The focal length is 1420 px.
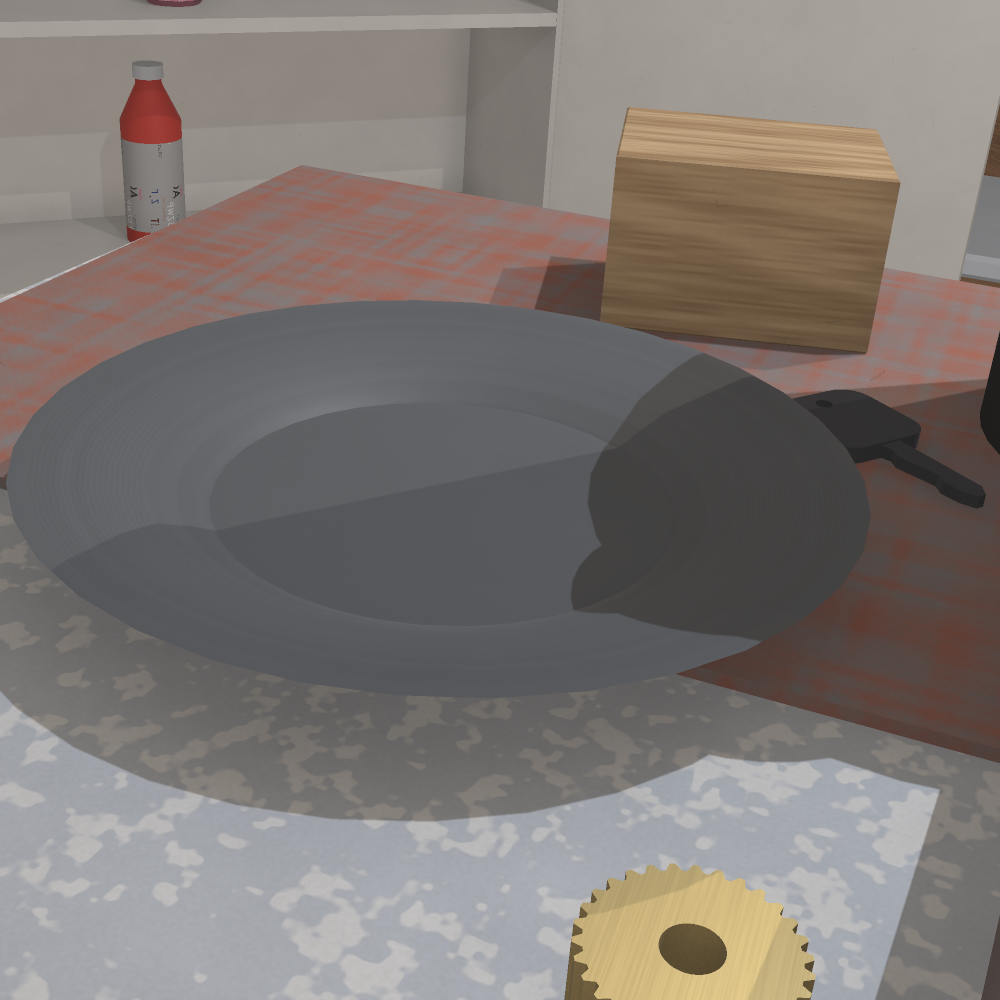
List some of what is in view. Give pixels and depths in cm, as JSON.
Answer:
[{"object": "block", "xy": [748, 229], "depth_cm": 34.3}, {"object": "key", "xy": [886, 440], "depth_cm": 30.0}]

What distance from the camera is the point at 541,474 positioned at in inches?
10.87

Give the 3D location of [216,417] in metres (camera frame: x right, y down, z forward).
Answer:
(-0.056, -0.016, 0.280)

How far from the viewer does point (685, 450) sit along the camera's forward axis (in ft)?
0.920

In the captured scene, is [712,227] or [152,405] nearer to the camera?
[152,405]

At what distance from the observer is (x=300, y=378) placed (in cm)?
29.8

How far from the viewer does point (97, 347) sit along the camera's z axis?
32.8 cm

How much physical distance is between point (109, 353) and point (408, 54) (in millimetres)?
1362

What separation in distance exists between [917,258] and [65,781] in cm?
129.0

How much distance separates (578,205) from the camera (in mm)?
1508

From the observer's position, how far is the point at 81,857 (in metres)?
0.186

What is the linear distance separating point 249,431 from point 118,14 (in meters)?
1.124

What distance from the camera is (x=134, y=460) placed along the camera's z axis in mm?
257

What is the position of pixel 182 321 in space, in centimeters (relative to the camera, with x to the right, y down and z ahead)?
(-7.7, -4.3, 34.5)

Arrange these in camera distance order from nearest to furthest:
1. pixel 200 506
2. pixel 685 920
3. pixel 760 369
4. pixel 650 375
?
pixel 685 920
pixel 200 506
pixel 650 375
pixel 760 369

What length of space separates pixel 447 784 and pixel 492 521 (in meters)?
0.067

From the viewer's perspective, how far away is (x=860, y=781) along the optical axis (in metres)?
0.210

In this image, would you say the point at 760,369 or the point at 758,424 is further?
the point at 760,369
